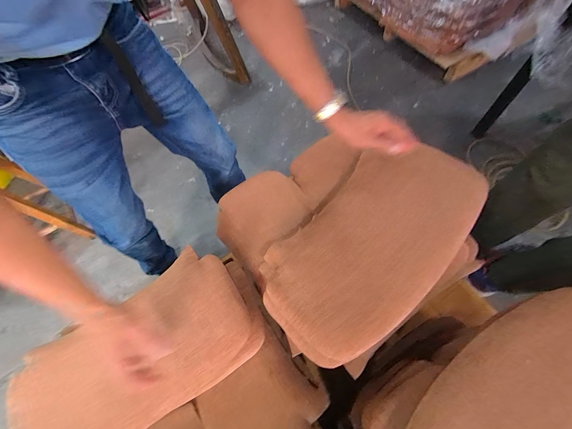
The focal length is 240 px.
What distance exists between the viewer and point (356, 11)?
5.207ft

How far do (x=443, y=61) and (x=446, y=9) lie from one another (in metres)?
0.226

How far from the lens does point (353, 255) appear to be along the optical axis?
0.431m

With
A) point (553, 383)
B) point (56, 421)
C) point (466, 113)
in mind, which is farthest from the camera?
point (466, 113)

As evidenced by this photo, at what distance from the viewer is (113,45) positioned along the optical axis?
0.416m

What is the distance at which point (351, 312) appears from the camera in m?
0.384

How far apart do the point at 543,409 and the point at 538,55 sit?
1.004 m

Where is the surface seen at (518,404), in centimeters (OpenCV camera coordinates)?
(33.4, 27.3, 34.8)

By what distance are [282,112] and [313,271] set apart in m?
1.132

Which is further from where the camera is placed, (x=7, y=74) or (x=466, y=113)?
(x=466, y=113)

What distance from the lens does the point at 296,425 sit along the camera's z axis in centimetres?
44.5

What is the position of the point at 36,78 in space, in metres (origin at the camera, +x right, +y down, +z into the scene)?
(-0.379, -0.207, 0.368)

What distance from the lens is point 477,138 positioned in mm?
1207

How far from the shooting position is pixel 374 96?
1498mm

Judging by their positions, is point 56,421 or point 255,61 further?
point 255,61

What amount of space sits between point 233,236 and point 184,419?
0.385 m

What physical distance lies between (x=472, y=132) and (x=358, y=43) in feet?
3.056

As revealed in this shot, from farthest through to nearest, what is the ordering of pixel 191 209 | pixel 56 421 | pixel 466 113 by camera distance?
1. pixel 466 113
2. pixel 191 209
3. pixel 56 421

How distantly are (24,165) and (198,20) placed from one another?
1.819m

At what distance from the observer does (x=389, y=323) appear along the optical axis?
0.373m

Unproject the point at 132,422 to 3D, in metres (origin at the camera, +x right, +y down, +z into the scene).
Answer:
(-0.266, 0.361, 0.421)

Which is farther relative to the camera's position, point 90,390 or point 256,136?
point 256,136

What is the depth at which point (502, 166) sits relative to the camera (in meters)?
0.967
